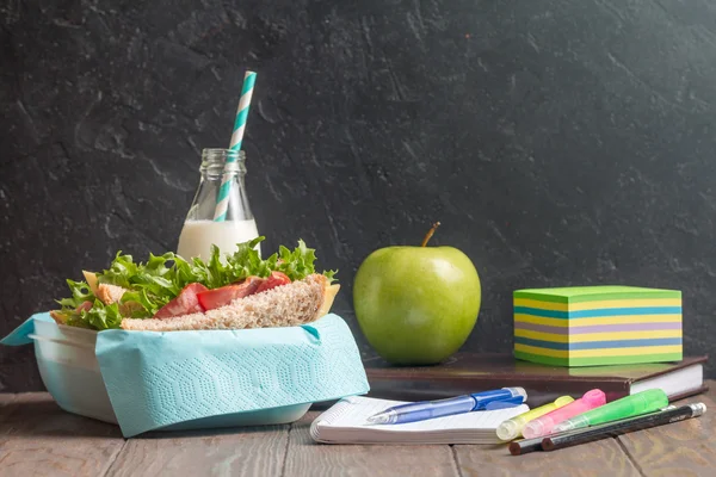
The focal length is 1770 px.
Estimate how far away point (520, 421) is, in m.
0.970
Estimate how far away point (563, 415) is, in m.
0.991
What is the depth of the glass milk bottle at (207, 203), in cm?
110.6
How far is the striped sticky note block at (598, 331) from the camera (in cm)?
110.9
